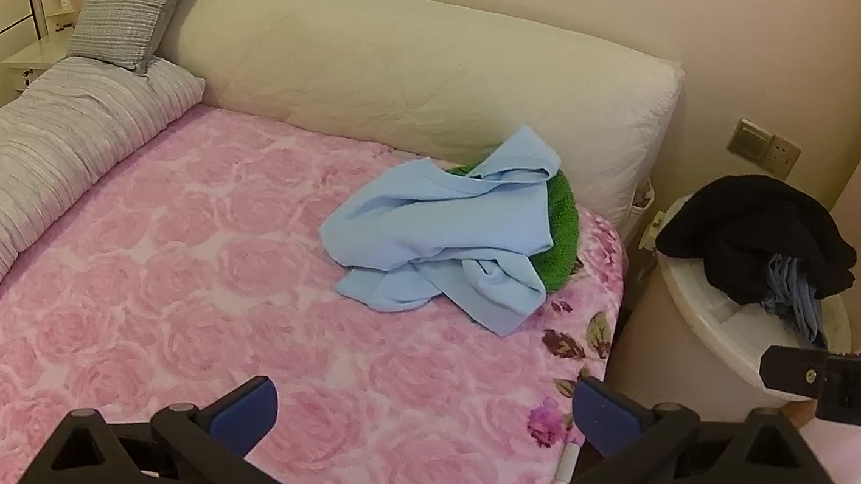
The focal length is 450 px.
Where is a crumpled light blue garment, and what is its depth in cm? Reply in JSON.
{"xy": [441, 235], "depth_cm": 56.2}
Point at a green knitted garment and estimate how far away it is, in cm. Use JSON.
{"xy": [563, 228], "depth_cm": 63.3}
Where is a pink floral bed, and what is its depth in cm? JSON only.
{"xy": [191, 277], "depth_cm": 61.2}
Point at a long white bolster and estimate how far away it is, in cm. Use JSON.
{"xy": [423, 82], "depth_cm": 72.4}
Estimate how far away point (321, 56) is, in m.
0.76
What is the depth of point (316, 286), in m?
0.61
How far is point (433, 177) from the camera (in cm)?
61.1
